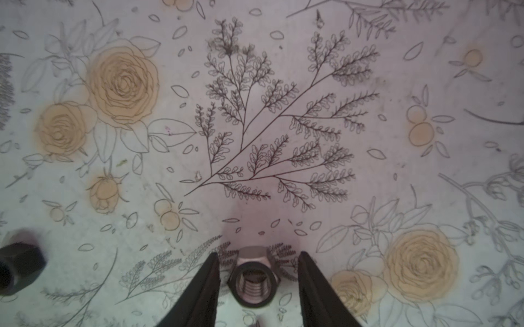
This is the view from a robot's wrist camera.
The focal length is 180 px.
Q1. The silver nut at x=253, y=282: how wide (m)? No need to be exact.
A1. 0.02 metres

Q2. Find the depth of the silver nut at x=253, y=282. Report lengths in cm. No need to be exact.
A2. 10 centimetres

